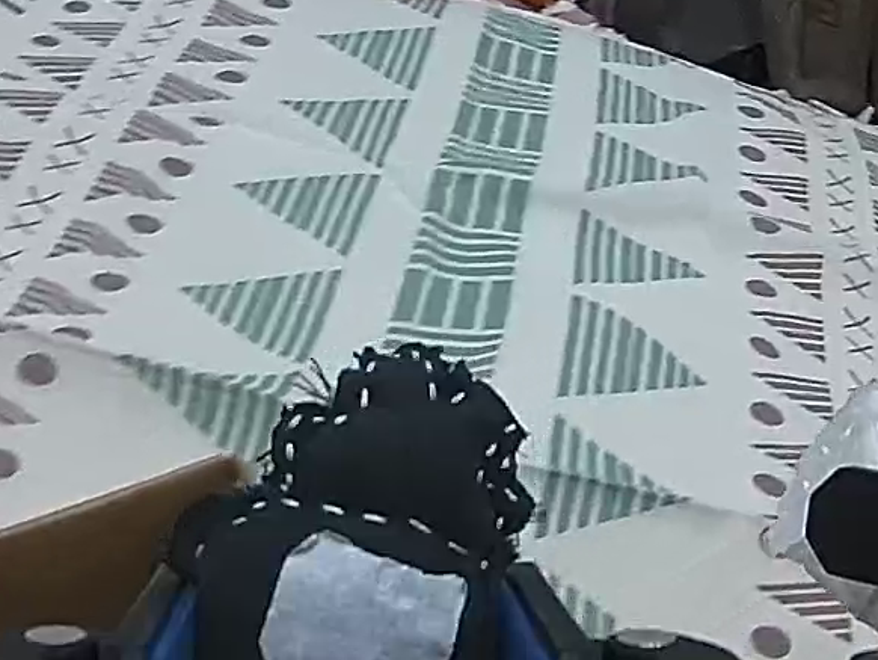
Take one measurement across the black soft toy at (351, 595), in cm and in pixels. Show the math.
Actual size ≈ 3.8 cm
Edges: (184, 579), (497, 609)
Size in pixels = √((497 - 184)² + (609 - 579)²) = 314 px
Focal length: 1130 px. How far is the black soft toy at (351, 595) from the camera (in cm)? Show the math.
Depth = focal length · actual size / size in pixels = 1130 · 3.8 / 314 = 13.7 cm
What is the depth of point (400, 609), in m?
0.133
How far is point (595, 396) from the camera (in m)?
0.494
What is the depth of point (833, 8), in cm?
97.8
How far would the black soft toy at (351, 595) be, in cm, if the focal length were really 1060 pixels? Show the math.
Depth = focal length · actual size / size in pixels = 1060 · 3.8 / 314 = 12.8 cm
